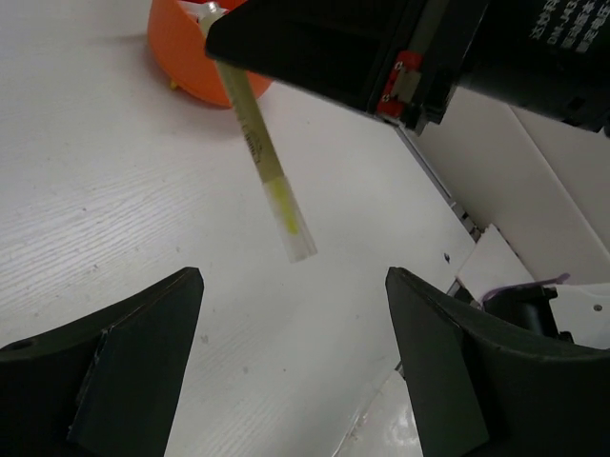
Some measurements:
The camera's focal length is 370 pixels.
what is distance of pixel (154, 69) to the camera
[metres] Answer in JSON. -> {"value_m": 0.407}
How far back from the lens is pixel (170, 335), in metres? Answer in JSON. -> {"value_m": 0.115}
What's the length of the vector from pixel (579, 146) to pixel (272, 258), in metres? Answer in JSON. -> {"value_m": 0.494}
How much distance separates the camera from pixel (340, 347), in metres? Answer in JSON. -> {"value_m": 0.393}
